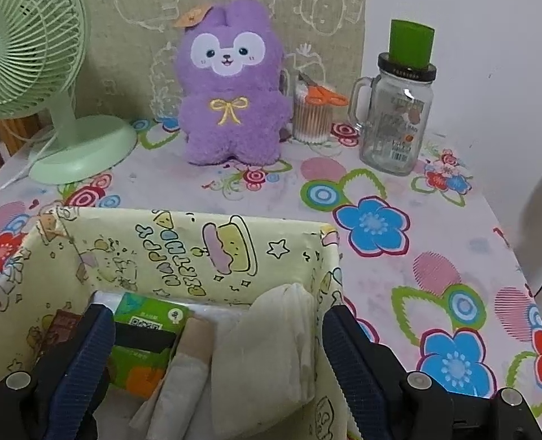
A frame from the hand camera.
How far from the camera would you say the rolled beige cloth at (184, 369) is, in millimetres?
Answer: 200 millimetres
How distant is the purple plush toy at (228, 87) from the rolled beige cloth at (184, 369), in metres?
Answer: 0.305 metres
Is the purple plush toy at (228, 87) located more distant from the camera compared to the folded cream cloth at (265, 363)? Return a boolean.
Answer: true
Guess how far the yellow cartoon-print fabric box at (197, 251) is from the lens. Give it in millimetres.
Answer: 219 millimetres
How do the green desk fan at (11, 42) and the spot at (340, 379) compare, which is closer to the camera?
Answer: the spot at (340, 379)
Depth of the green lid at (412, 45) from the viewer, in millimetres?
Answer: 326 millimetres
